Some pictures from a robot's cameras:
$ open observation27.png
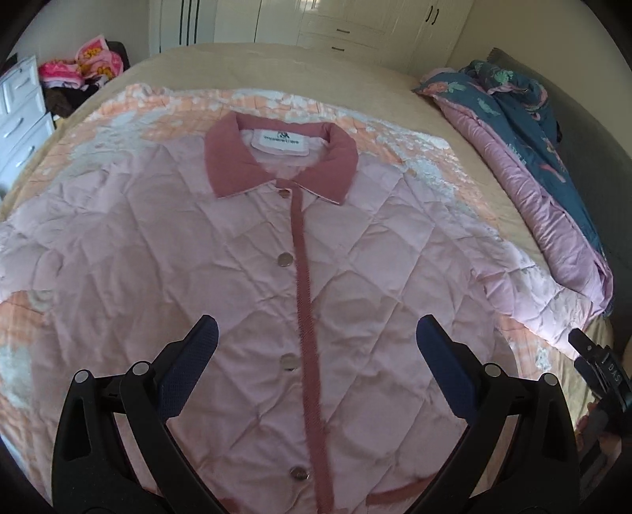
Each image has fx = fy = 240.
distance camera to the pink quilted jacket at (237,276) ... 8.5 inches
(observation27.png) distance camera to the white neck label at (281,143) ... 13.6 inches
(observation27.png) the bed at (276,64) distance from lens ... 28.4 inches
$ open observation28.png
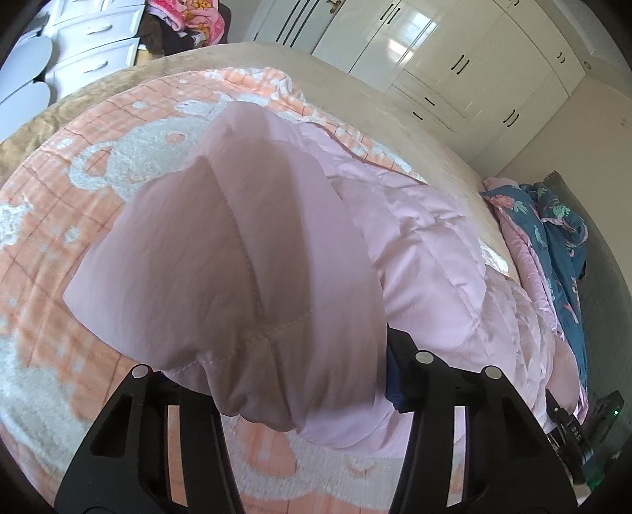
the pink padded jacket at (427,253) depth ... 5.6 inches
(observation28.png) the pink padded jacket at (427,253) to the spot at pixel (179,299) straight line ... 5.3 inches
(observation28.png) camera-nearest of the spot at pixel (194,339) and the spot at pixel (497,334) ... The spot at pixel (194,339)
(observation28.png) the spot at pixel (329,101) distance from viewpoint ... 23.8 inches
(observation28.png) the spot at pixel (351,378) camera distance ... 3.2 inches
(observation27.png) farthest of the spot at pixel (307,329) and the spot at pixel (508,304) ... The spot at pixel (508,304)
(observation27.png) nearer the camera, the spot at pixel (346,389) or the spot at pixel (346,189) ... The spot at pixel (346,389)
